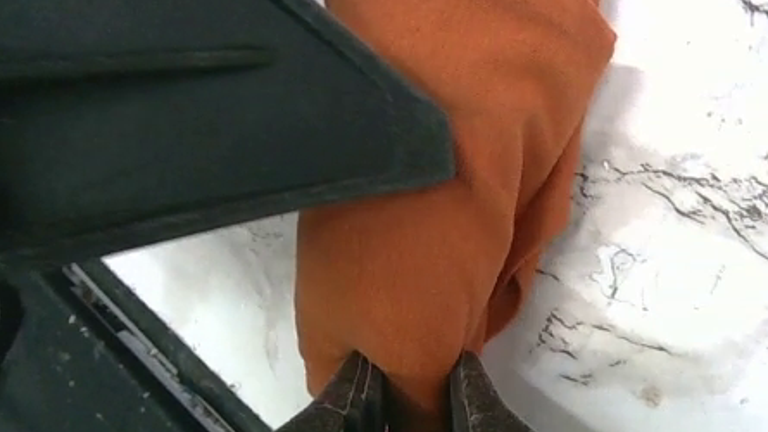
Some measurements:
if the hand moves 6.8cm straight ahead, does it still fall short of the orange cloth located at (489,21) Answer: no
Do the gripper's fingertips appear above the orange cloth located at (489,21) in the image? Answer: no
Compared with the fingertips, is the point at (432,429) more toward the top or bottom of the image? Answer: bottom
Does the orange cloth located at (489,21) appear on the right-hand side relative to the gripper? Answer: yes
